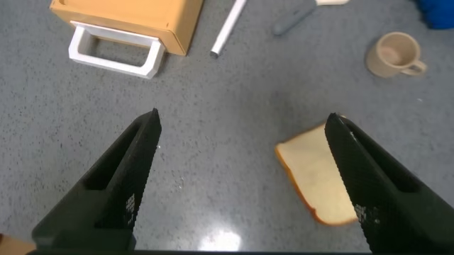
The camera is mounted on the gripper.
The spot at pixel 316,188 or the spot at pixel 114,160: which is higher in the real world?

spot at pixel 114,160

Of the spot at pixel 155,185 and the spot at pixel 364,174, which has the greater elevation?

spot at pixel 364,174

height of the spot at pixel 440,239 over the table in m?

0.283

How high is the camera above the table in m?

0.352

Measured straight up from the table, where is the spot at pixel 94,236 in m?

0.292

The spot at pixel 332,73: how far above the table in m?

0.000

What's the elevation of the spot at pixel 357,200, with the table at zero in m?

0.248

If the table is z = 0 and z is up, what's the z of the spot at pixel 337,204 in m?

0.019

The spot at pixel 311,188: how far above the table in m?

0.020

